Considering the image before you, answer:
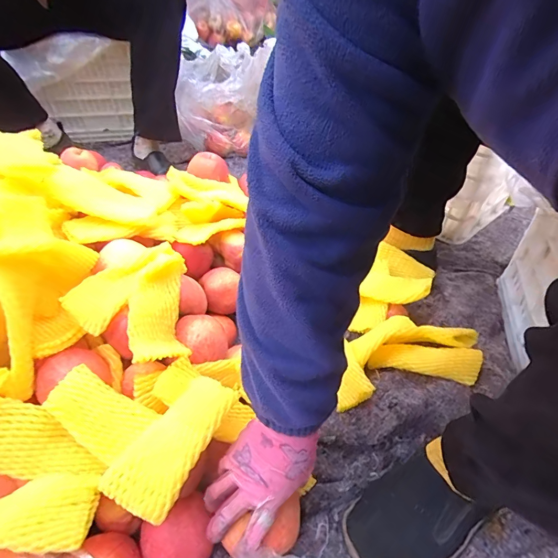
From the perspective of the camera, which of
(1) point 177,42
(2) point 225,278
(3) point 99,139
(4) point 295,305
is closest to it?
(4) point 295,305

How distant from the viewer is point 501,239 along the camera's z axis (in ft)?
2.64

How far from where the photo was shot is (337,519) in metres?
0.45

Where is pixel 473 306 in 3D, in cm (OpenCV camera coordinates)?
(35.0, 5.0, 66.6)

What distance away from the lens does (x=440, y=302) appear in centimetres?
67.1

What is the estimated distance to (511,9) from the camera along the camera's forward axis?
152 mm

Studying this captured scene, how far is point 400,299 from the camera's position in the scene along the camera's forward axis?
0.60 m

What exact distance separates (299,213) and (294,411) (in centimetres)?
17.2

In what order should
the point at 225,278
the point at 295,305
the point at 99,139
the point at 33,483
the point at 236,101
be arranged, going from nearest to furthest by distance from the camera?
1. the point at 295,305
2. the point at 33,483
3. the point at 225,278
4. the point at 236,101
5. the point at 99,139

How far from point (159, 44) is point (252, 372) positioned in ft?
2.72

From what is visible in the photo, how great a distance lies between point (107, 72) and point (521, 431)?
3.952 feet

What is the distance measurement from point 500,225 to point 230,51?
906 mm

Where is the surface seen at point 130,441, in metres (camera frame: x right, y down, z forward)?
(-0.149, 0.163, 0.372)

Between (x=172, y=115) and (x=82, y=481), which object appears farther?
(x=172, y=115)

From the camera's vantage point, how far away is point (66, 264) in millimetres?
436

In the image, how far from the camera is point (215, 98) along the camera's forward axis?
99.7cm

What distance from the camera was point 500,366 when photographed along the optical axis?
52.5 centimetres

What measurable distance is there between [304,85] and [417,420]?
0.45 meters

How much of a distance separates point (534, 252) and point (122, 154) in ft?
3.46

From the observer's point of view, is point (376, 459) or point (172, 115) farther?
point (172, 115)

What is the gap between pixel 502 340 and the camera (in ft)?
2.10

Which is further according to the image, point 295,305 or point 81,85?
point 81,85

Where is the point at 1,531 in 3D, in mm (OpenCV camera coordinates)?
(-223, 203, 297)
